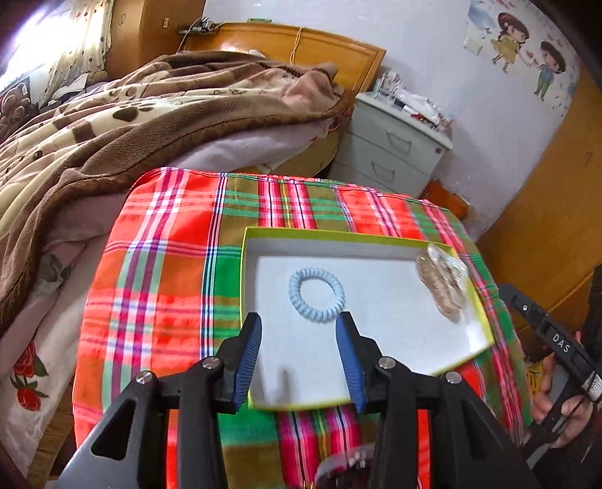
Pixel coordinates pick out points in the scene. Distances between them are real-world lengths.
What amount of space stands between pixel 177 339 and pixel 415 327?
8.96 inches

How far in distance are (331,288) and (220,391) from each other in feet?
0.543

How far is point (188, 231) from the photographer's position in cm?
21.4

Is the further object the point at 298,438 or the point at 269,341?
the point at 269,341

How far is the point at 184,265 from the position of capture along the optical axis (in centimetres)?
19.5

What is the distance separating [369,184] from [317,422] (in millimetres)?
903

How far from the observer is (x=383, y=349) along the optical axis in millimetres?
193

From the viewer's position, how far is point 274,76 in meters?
0.735

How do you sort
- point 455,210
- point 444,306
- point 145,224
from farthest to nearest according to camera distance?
point 455,210 → point 444,306 → point 145,224

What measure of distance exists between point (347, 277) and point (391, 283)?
0.179 ft

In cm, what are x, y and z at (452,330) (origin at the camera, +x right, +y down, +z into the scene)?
(18.8, 8.7, 22.6)

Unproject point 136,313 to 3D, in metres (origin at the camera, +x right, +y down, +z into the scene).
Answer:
(-0.134, 0.045, 0.155)

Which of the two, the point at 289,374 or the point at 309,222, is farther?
the point at 309,222

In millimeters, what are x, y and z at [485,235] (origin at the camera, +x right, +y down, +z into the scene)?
(1175, -144, 1094)

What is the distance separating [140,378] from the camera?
62mm

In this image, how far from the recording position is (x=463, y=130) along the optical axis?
860mm

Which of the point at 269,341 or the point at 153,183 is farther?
the point at 153,183

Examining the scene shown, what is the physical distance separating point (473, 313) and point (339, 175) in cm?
81.0

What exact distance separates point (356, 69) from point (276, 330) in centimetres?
123.8

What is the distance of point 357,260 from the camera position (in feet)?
0.824

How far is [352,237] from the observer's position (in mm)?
234

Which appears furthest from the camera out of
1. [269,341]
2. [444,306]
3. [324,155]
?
[324,155]

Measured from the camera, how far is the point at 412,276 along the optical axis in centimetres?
26.0
